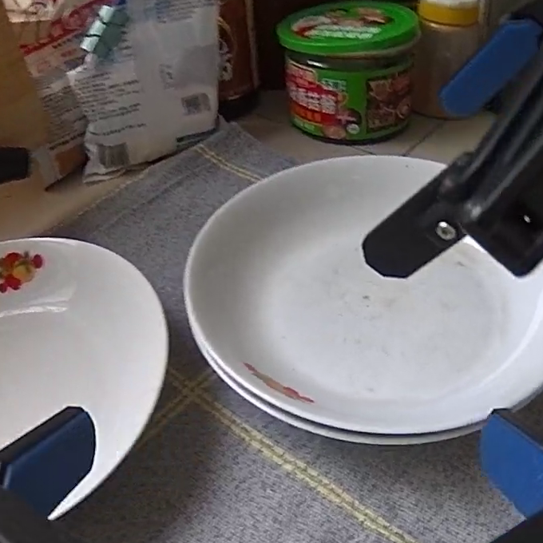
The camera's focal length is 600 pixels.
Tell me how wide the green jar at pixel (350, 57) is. Approx. 0.089 m.
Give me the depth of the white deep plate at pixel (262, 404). Approx. 0.218 m.
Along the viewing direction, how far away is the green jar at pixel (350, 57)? Approx. 0.377 m.
